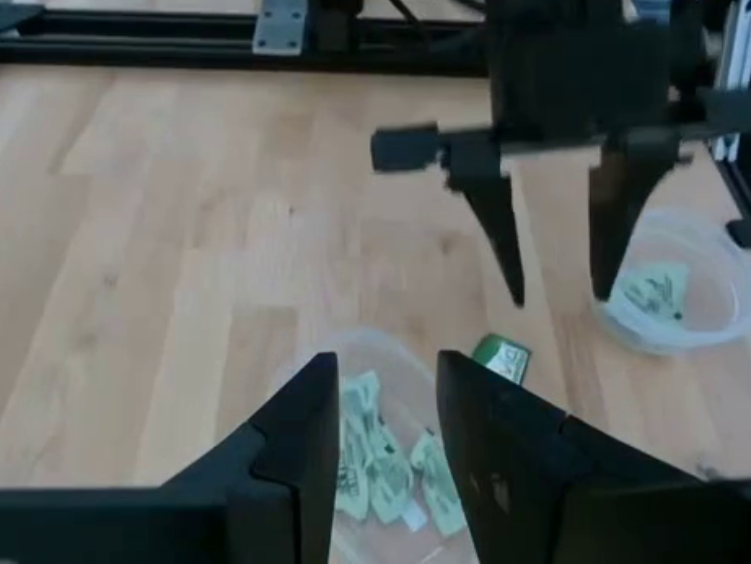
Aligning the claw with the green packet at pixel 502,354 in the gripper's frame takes 11 centimeters to the right and 12 centimeters down.
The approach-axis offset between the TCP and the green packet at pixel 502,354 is 23 centimeters.
